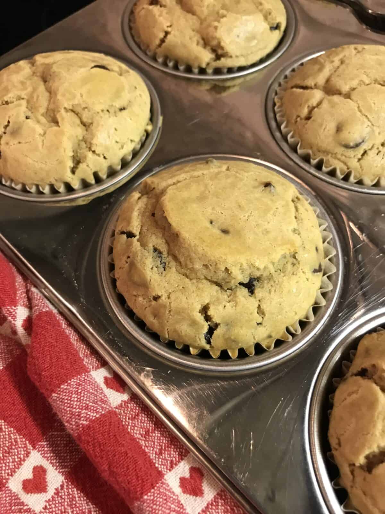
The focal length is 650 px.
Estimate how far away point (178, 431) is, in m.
0.178
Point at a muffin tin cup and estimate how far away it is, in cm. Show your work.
Pixel: (250, 353)
Edge pixels: (114, 312), (340, 279)
Apparent span = √((340 - 114)² + (312 - 279)²) = 228 px
True span ≈ 6.7 cm
Depth = focal length × true span / apparent span = 650 × 6.7 / 228 = 19.1 cm
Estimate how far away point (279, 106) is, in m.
0.232
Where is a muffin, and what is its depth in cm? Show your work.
Pixel: (218, 255)
Edge pixels: (115, 239), (321, 269)
Apparent span = √((321 - 115)² + (269 - 239)²) = 208 px
True span ≈ 5.9 cm
Depth = focal length × true span / apparent span = 650 × 5.9 / 208 = 18.4 cm
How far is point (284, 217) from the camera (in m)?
0.188
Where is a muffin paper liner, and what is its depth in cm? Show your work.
Pixel: (289, 329)
Edge pixels: (161, 341), (334, 272)
Apparent span = √((334 - 161)² + (341 - 272)²) = 186 px
True span ≈ 5.6 cm
Depth = focal length × true span / apparent span = 650 × 5.6 / 186 = 19.6 cm
